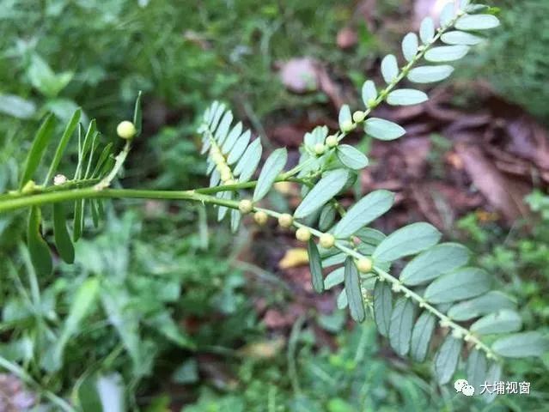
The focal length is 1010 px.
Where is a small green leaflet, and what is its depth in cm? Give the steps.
Location: (434, 263)
Edge pixels: (399, 278), (467, 249)
Size in pixels = √((467 - 399)² + (278 - 249)²) = 74 px
Real size ≈ 1.4 cm
Depth = focal length × real size / size in pixels = 1010 × 1.4 / 74 = 19.1 cm
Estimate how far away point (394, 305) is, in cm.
19.7
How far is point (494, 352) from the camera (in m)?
0.187
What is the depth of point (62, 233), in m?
0.201
